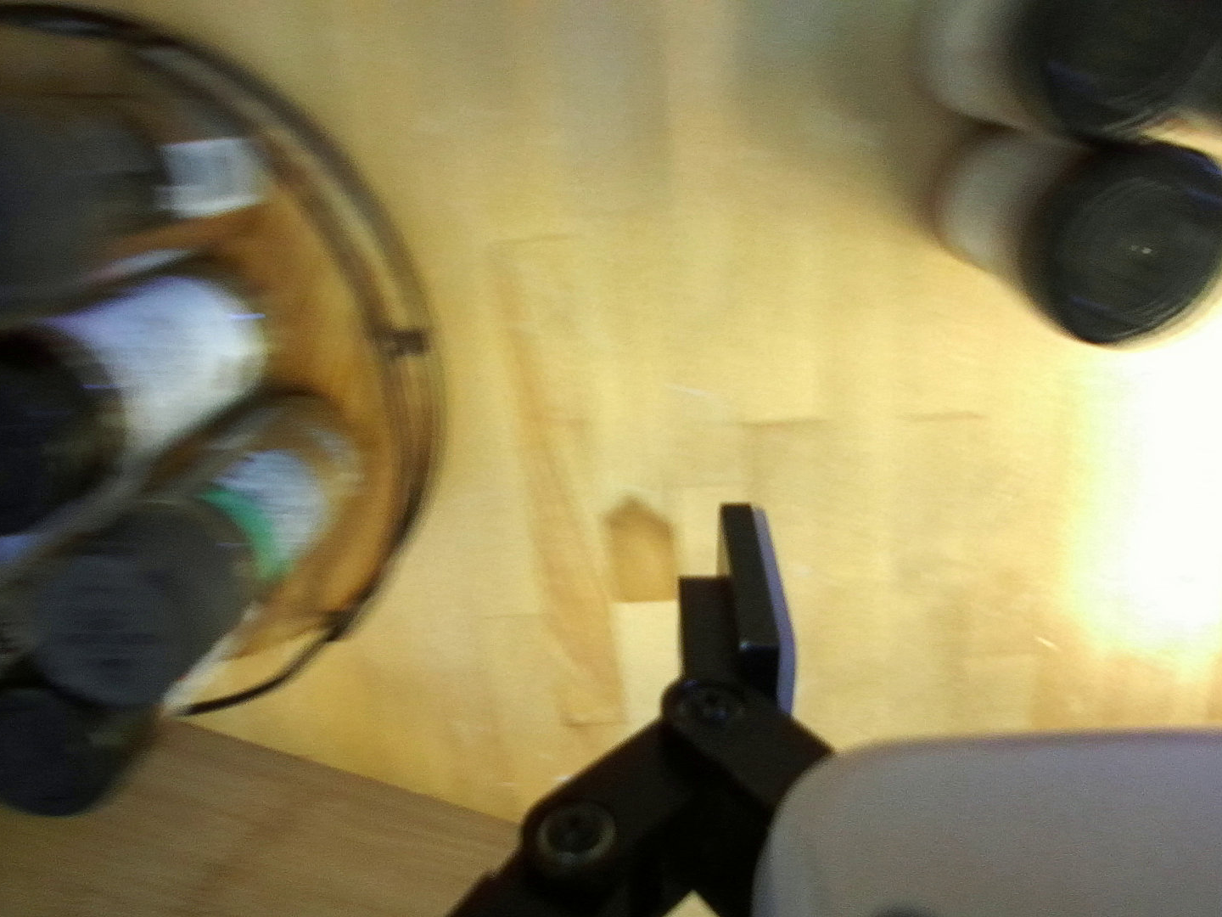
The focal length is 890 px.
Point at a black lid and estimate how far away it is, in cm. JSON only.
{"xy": [1136, 221], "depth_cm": 19.0}
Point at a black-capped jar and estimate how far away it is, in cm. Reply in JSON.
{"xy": [67, 396], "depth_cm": 19.8}
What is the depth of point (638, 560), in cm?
35.4
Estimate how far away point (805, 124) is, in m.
0.29
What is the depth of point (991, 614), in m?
0.36
